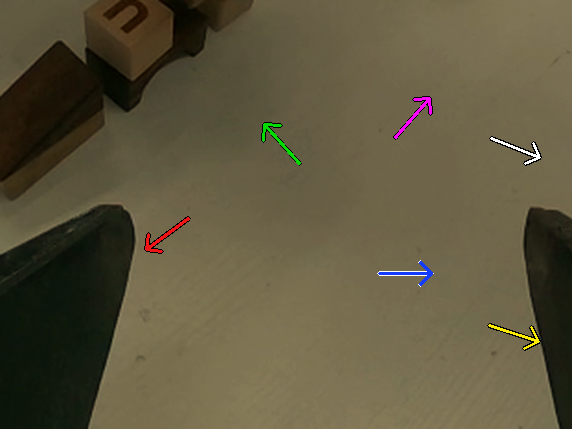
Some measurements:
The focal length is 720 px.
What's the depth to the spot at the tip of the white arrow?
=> 42.5 cm
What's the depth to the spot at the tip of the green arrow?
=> 39.9 cm
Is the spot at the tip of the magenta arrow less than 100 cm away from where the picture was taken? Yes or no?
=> yes
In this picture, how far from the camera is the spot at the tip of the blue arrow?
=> 38.5 cm
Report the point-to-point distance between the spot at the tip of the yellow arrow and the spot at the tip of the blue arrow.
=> 6.7 cm
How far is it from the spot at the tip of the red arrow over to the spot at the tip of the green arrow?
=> 9.4 cm
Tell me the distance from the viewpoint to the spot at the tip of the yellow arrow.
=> 38.1 cm
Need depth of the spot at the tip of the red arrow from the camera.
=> 36.2 cm
